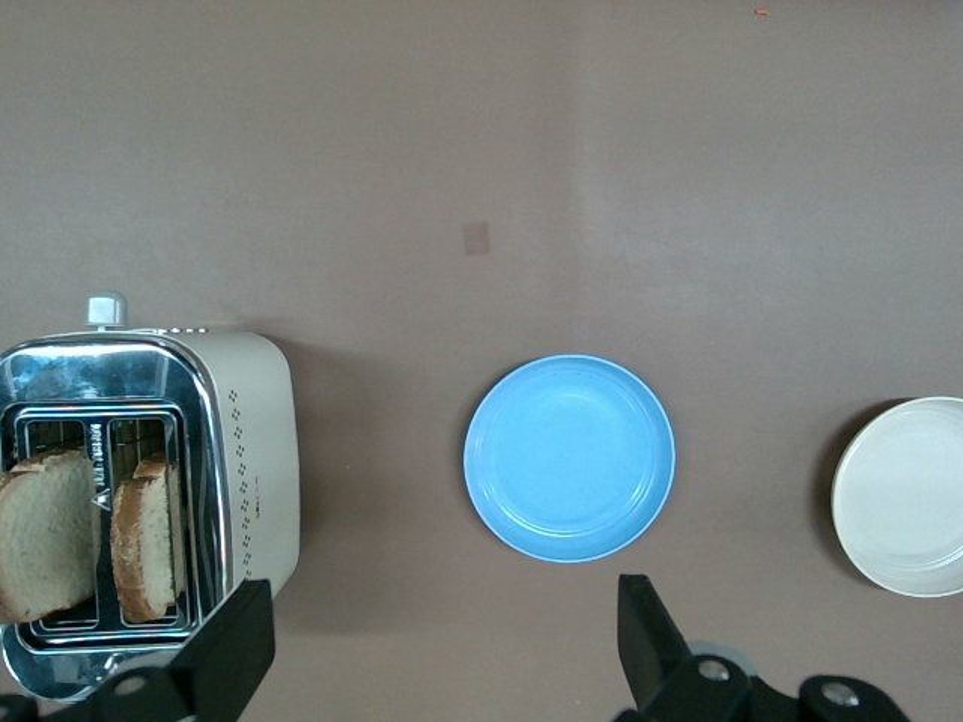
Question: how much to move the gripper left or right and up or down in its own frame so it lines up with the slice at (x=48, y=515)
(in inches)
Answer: 10.6 in to the left, 2.0 in down

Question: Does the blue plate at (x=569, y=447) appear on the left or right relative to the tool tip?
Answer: Right

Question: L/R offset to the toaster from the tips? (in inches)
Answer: 9.0 in to the left

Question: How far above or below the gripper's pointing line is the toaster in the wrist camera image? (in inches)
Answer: 1.1 in up

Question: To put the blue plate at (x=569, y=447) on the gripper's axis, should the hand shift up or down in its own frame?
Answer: Down

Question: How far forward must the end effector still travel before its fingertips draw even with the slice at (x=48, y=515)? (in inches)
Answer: 7.9 in

